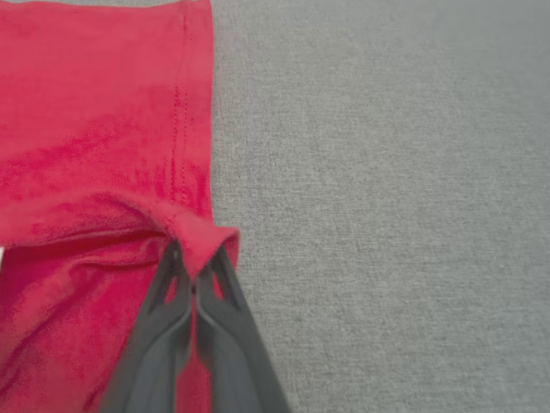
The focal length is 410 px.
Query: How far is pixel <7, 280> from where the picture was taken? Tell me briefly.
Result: Close to 0.131m.
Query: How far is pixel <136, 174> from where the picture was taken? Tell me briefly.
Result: Close to 0.164m.
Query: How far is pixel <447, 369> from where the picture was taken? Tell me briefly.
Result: Close to 0.167m.
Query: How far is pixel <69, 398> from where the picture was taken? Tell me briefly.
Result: Close to 0.122m.
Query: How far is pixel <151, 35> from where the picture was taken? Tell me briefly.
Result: Close to 0.220m.
